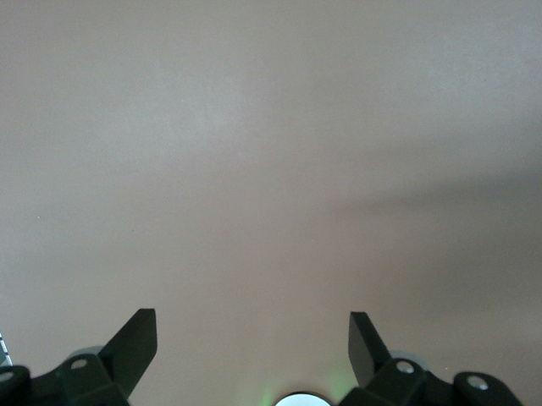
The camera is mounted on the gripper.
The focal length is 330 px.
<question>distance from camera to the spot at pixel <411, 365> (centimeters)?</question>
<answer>10.5</answer>
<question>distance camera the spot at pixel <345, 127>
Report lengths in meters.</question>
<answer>0.570</answer>
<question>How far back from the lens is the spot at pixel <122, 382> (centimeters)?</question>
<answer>12.3</answer>
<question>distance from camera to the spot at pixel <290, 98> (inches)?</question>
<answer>22.3</answer>
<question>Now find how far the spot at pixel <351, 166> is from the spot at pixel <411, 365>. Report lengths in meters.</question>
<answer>0.504</answer>
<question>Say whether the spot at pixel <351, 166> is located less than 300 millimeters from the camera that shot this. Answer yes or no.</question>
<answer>No.</answer>
